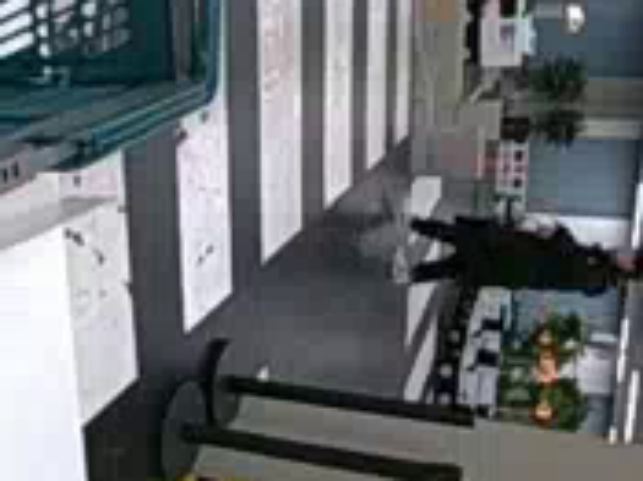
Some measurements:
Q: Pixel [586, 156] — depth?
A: 1415 centimetres
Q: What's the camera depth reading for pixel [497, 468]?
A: 275 centimetres
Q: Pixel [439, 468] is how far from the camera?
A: 231 centimetres
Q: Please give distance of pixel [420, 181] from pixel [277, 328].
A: 380 centimetres
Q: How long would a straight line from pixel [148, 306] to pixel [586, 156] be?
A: 1294 centimetres
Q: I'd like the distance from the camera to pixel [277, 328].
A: 351 centimetres
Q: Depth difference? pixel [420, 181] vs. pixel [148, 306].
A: 477 centimetres
